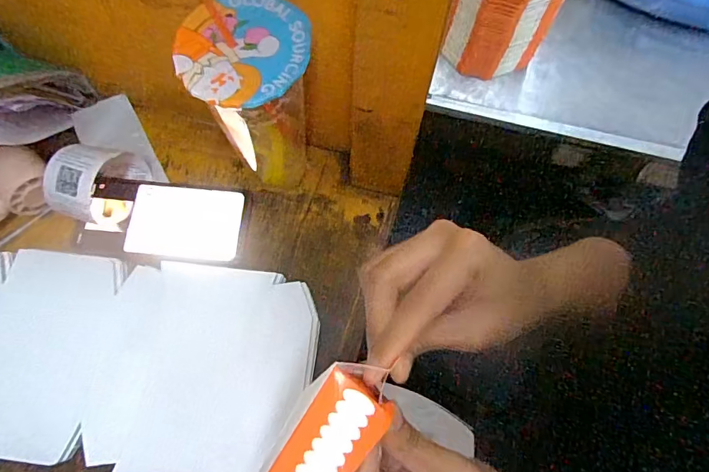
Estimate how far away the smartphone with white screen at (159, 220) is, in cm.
44.5
